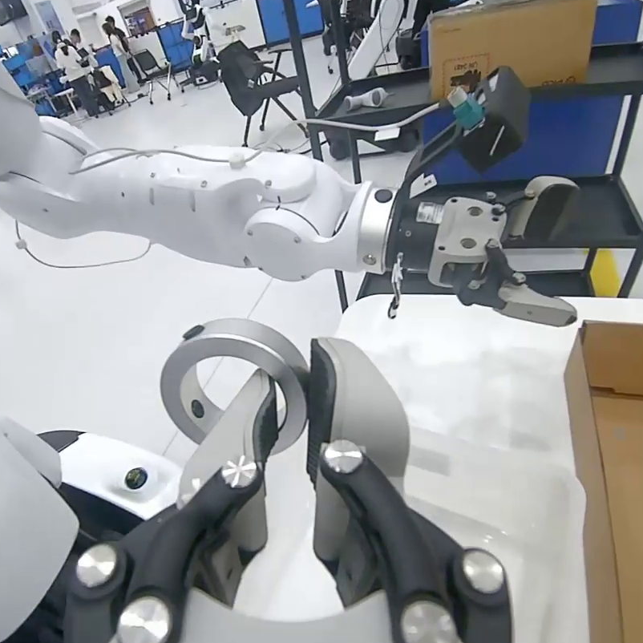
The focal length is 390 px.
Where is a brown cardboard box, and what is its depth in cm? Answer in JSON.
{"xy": [543, 37], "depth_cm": 67.9}
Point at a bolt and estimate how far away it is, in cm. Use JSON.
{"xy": [428, 628], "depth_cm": 5.6}
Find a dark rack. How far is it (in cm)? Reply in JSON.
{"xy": [632, 69], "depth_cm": 70.9}
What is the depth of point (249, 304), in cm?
179.9
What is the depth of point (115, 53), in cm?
449.0
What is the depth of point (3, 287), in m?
2.387
